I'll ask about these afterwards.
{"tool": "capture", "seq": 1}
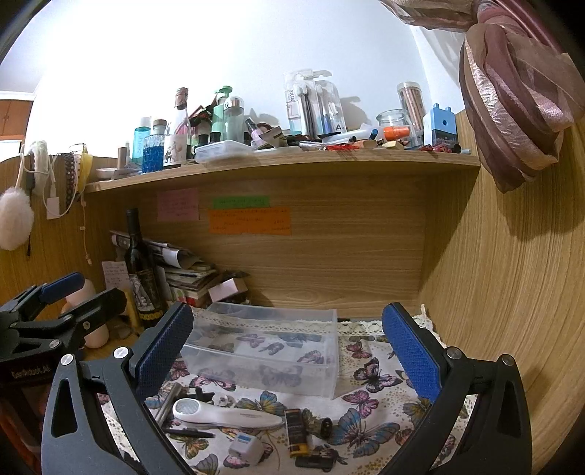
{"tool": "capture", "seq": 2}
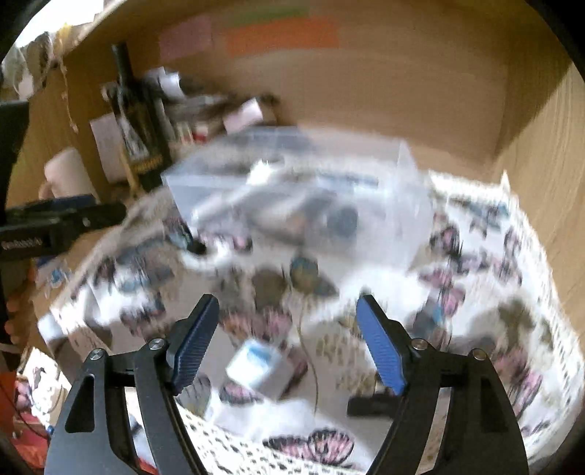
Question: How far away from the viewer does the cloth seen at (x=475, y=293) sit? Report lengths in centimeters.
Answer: 15.9 cm.

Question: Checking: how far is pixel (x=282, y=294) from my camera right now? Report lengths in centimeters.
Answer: 18.7 cm.

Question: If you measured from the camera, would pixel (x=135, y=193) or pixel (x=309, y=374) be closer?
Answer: Pixel (x=309, y=374).

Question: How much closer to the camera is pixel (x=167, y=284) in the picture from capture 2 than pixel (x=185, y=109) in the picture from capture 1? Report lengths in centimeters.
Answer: 14.2 cm.

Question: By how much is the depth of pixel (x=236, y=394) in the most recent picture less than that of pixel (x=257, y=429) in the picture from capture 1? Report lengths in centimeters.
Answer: 9.5 cm.

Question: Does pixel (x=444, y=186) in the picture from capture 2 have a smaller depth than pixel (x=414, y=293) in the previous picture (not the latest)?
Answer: Yes.

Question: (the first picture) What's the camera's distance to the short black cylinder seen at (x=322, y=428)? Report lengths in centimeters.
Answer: 21.7 cm.

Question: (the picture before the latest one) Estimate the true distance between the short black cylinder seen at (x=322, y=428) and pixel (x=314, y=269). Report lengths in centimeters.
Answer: 35.4 cm.

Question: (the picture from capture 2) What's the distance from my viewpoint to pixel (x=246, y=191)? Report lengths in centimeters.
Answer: 18.3 cm.

